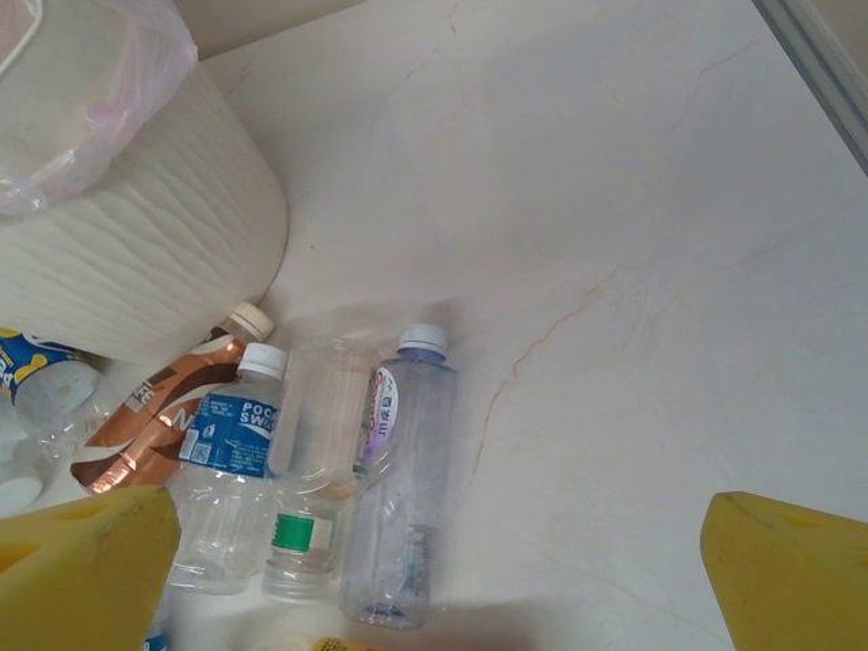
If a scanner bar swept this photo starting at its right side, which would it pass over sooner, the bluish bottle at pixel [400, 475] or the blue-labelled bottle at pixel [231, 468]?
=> the bluish bottle
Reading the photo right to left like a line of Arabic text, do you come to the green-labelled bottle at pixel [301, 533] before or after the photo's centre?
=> after
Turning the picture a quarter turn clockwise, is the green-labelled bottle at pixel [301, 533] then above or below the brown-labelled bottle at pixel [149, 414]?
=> below
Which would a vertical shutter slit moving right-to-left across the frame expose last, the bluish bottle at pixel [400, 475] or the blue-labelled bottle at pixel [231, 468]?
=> the blue-labelled bottle
